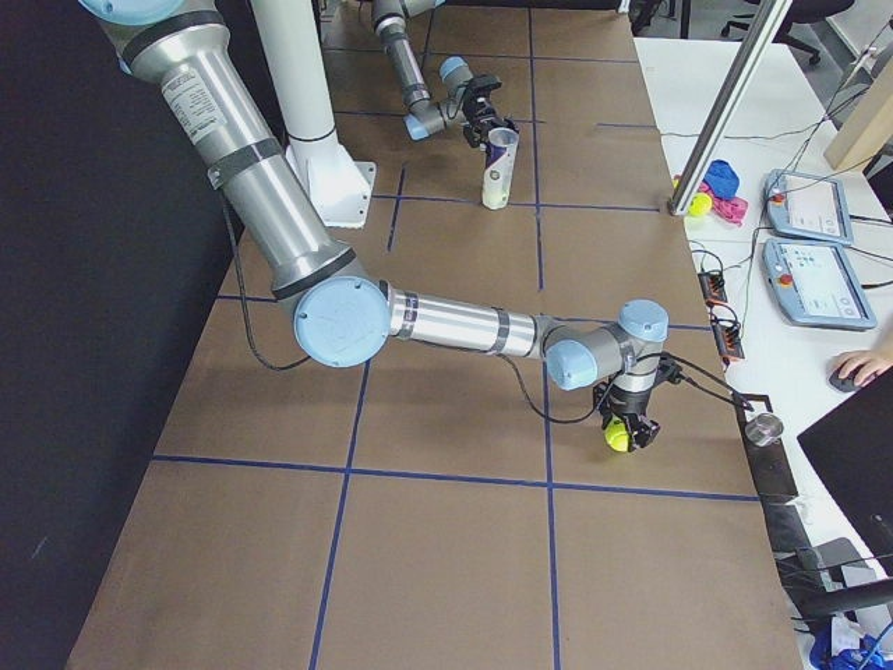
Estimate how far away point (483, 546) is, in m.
0.95
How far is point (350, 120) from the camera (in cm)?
170.0
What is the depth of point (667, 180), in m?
1.53
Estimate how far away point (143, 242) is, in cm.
108.4
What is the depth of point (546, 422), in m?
1.08
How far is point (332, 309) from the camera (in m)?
0.61
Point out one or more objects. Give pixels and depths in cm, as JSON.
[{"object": "aluminium frame post", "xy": [761, 31], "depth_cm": 103.0}, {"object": "yellow spare tennis ball", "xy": [702, 205], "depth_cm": 154.8}, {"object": "black monitor", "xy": [854, 447], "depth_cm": 87.7}, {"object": "orange black connector box", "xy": [712, 282], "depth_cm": 138.3}, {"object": "teach pendant farther from post", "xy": [815, 285], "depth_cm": 142.0}, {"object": "blue cloth", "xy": [720, 176], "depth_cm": 168.3}]
